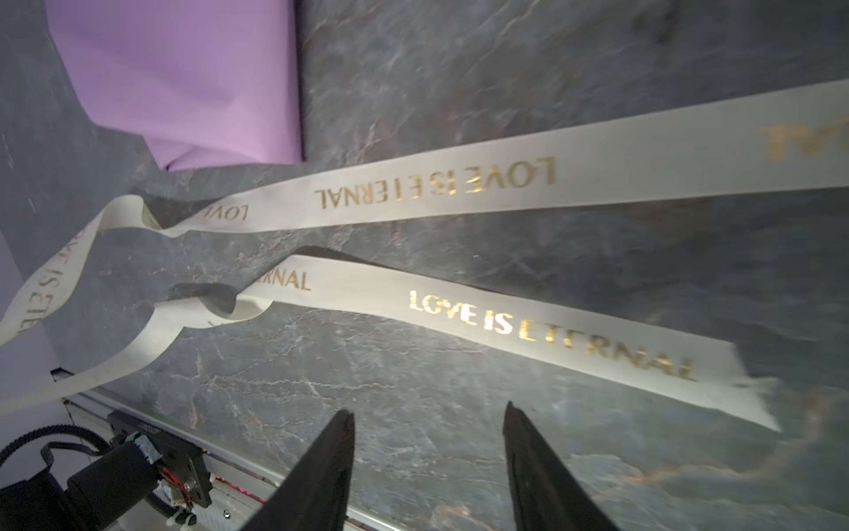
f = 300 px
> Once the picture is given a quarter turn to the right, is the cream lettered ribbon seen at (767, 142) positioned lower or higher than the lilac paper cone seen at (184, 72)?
lower
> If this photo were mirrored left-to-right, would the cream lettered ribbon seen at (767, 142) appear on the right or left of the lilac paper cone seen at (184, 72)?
left
